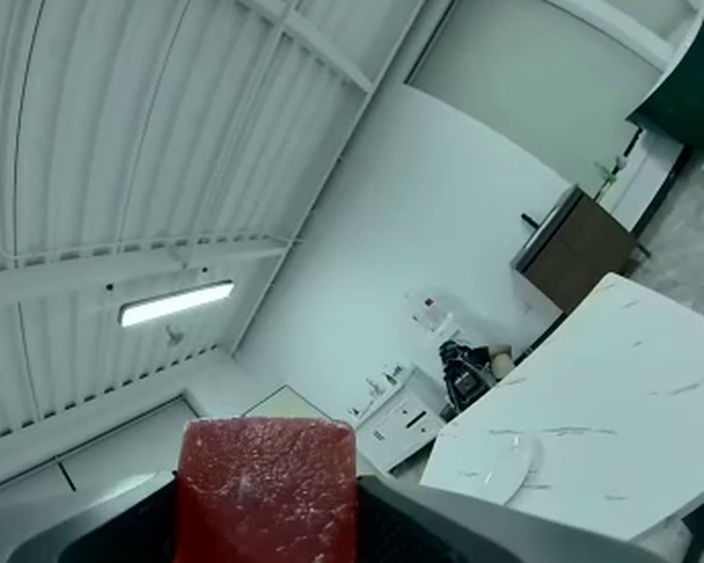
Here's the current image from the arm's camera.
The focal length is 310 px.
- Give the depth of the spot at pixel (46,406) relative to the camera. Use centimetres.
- Close to 190.2 cm.
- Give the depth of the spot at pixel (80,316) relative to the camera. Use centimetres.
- Close to 187.2 cm.
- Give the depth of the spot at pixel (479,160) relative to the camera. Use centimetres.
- Close to 289.2 cm.
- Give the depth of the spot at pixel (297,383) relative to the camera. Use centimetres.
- Close to 405.4 cm.
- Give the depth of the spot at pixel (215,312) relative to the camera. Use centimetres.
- Close to 368.1 cm.
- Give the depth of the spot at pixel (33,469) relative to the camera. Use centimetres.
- Close to 169.5 cm.
